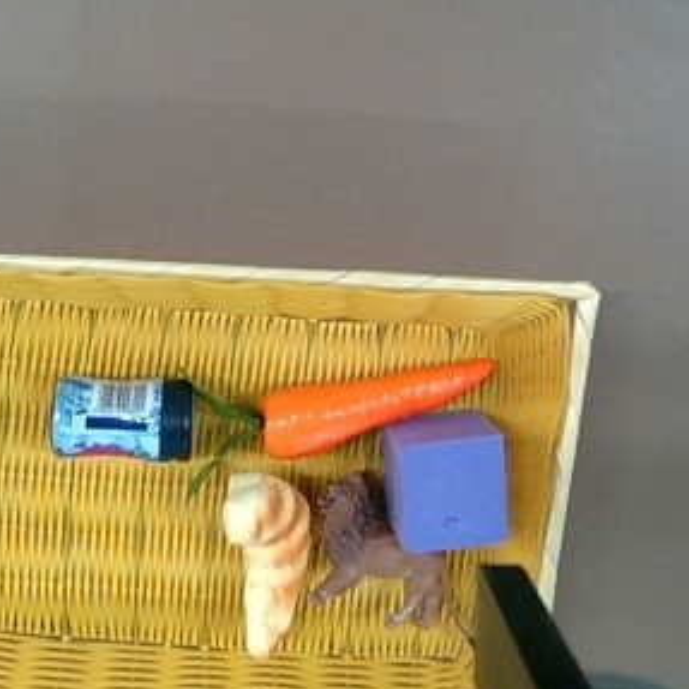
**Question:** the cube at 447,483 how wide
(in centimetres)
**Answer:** 6 cm

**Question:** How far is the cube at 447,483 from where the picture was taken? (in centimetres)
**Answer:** 51 cm

